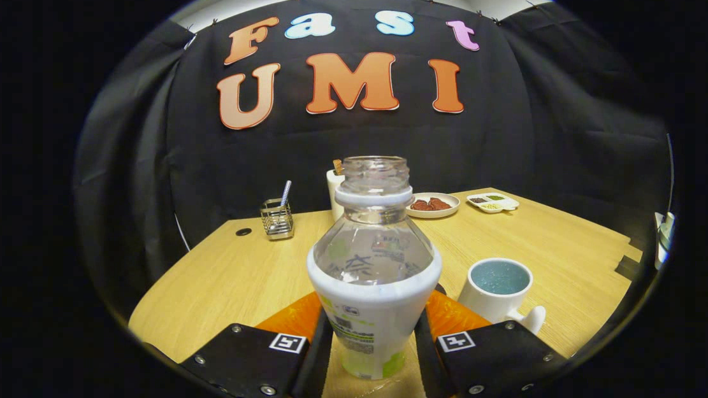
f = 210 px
Input: Let me check the distance from the booth wall at pixel (534, 152) to the table at pixel (229, 279). Measure in inches. Roughly is fine.
Output: approximately 54 inches
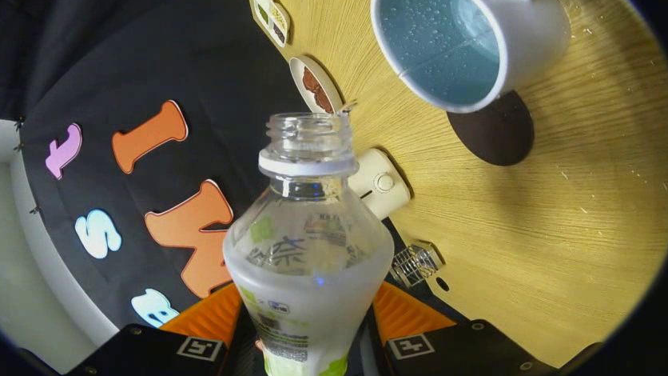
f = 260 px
Input: Let me check the distance from the point at (479, 154) to the bottle at pixel (306, 269). Measure in inches. Roughly is fine.
Output: approximately 9 inches
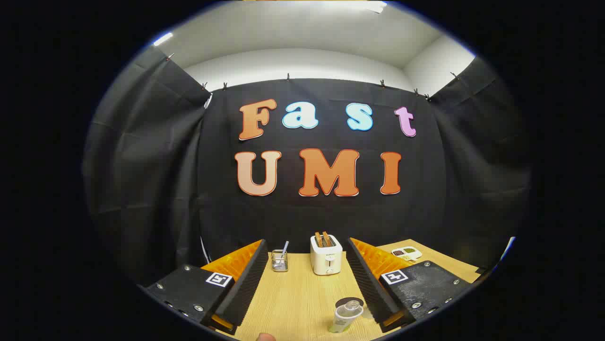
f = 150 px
Input: Let me check the distance from the point at (233, 163) to the point at (420, 138). Measure in inches. Roughly is fine.
Output: approximately 51 inches
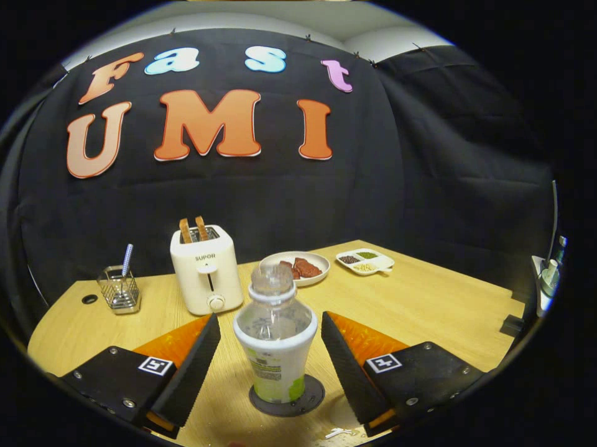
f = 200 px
Input: Let me check the distance from the wooden bench at pixel (427, 303) to the plate at pixel (313, 282). Measure in inches. Roughly is fine.
Output: approximately 11 inches
